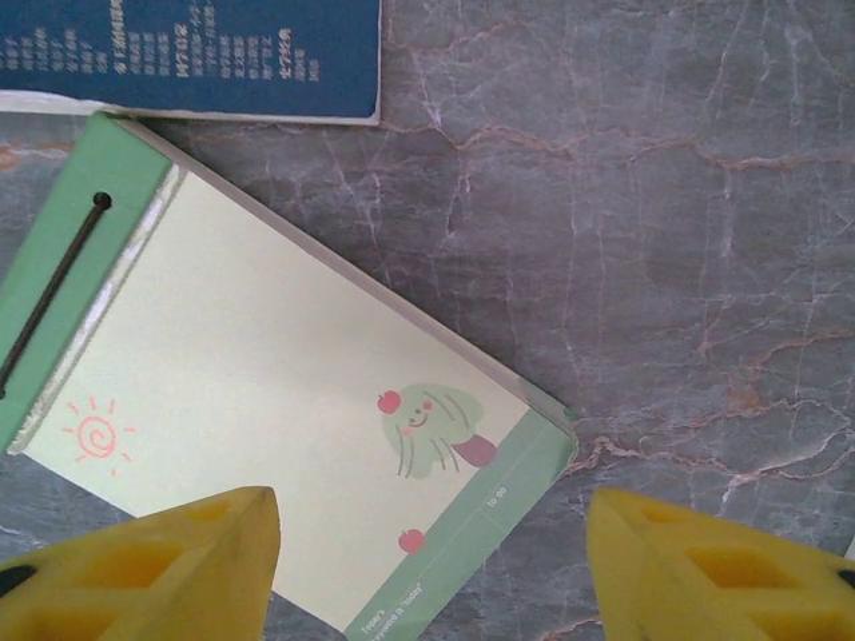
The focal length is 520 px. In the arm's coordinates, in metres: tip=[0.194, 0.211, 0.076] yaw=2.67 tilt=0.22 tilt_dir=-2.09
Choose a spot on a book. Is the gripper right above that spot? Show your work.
Book: at (206, 354)
Spot straight below the gripper: (432, 408)
Error right in the picture: about -0.058 m
Error up in the picture: about 0.015 m
Picture right, in the arm's axes = (cos(yaw), sin(yaw)) = (cos(2.67), sin(2.67)) = (-0.891, 0.454)
Picture up, in the arm's axes = (-sin(yaw), cos(yaw)) = (-0.454, -0.891)
Move = error right * picture right + error up * picture up = -0.058 * (-0.891, 0.454) + 0.015 * (-0.454, -0.891) = (0.045, -0.040) m
Goal = tip + move = (0.194, 0.211) + (0.045, -0.040) = (0.239, 0.171) m
Length of the move = sqrt(0.045^2 + (-0.040)^2) = 0.060 m
Lined up (within 0.02 m)? 0.060 >= 0.02, so no
